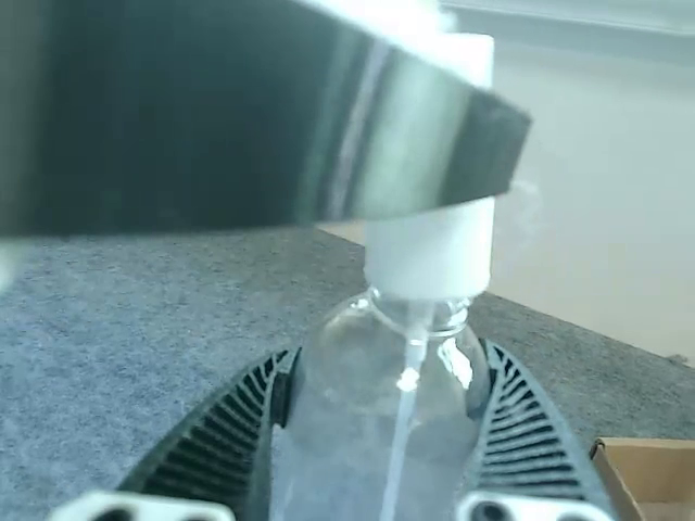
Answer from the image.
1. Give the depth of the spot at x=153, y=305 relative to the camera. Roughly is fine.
About 384 millimetres.
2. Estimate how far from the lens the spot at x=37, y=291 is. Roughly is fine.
The depth is 381 millimetres.
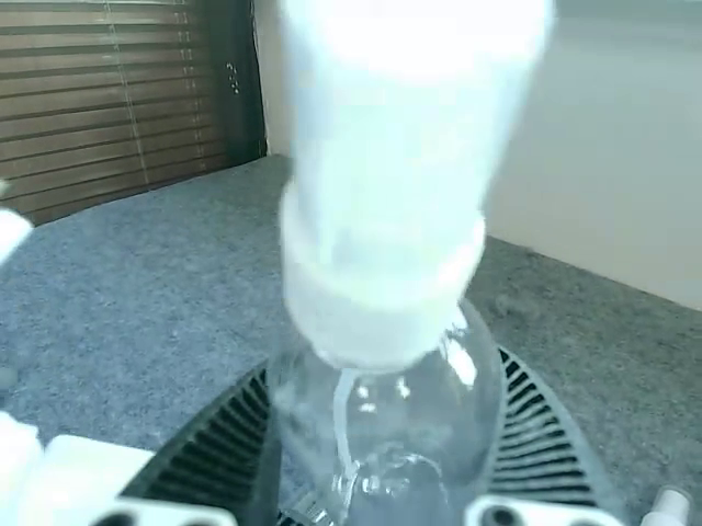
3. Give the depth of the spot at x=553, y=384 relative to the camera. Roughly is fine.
About 364 millimetres.
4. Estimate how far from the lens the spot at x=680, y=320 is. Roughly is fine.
The depth is 425 millimetres.
